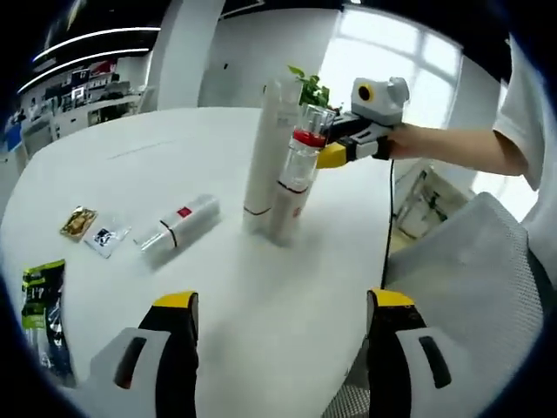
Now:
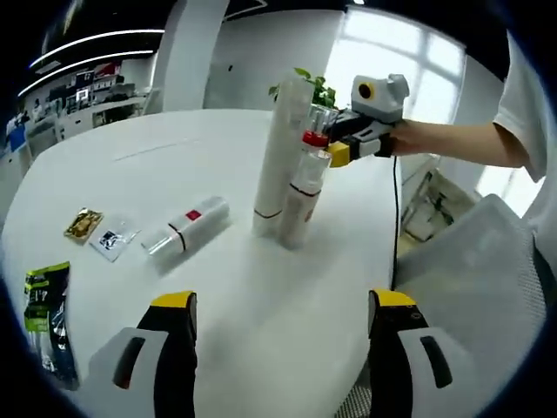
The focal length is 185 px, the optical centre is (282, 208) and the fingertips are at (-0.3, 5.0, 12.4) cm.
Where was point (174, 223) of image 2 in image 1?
[166, 220]
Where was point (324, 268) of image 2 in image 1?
[315, 265]
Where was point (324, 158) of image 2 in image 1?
[310, 155]
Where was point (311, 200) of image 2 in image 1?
[299, 197]
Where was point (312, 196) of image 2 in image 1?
[300, 193]
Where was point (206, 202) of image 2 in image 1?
[197, 200]
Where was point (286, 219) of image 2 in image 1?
[275, 215]
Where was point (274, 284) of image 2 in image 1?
[264, 280]
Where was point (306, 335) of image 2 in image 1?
[299, 332]
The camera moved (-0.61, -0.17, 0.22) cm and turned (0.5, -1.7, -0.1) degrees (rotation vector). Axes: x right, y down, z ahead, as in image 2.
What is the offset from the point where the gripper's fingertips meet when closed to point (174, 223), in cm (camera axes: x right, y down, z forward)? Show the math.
Same point in image 1: (166, 220)
Lens distortion: too large to triangulate
Depth by eye ≈ 17.6 cm
Right of the camera ≈ -11.7 cm
Down from the camera ≈ 1.6 cm
Offset = (right, down, depth) - fingertips = (-11.7, 1.6, 17.6) - (-0.3, 5.0, 12.4) = (-11.4, -3.4, 5.2) cm
Between the fingers? no
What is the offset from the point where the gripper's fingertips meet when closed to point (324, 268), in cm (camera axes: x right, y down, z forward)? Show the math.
Same point in image 1: (315, 265)
Lens distortion: small
With the camera's turn undone = (315, 265) rotated by (-0.5, 1.7, 0.1) degrees = (321, 267)
Shift in x = 321 - 324 = -3 px, too small to triangulate
Depth by eye ≈ 21.5 cm
Right of the camera ≈ 5.1 cm
Down from the camera ≈ 7.3 cm
Offset = (right, down, depth) - fingertips = (5.1, 7.3, 21.5) - (-0.3, 5.0, 12.4) = (5.4, 2.3, 9.1) cm
Between the fingers? no
